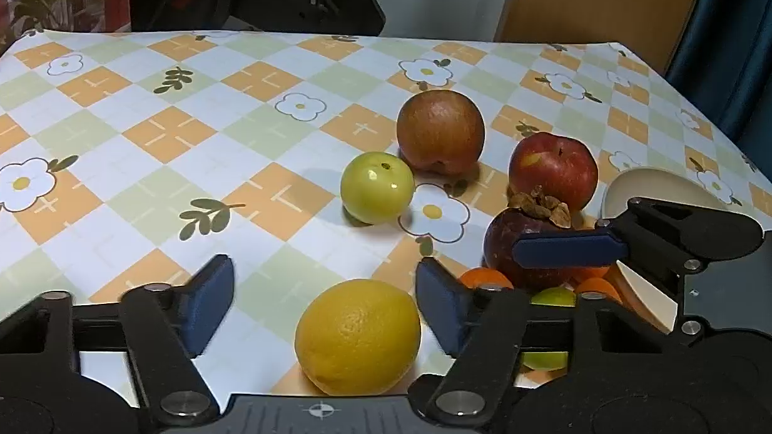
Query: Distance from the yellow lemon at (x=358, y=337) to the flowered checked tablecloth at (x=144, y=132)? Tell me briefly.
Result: The distance is about 23.9 centimeters.
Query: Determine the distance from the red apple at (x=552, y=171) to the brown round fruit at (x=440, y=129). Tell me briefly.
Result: Around 8.2 centimeters, point to point.
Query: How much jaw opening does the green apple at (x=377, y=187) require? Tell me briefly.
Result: 4.6 centimeters
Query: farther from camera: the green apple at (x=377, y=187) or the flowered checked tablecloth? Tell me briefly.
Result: That would be the flowered checked tablecloth.
